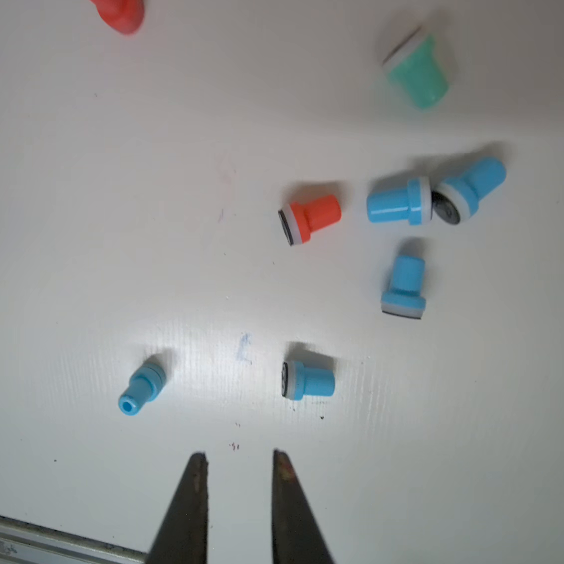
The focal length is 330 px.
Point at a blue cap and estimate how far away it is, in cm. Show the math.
Position in the image: (402, 301)
Opposite edges: (400, 315), (412, 257)
Apparent size = √((412 - 400)² + (315 - 257)²) = 59 px
True size ≈ 3.5 cm
Distance from the camera = focal length × true size / apparent size = 330 × 3.5 / 59 = 19.6 cm
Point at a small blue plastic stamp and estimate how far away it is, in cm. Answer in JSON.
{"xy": [147, 382], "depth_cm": 26.8}
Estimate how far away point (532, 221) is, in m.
0.207
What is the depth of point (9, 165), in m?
0.265
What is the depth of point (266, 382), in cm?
26.6
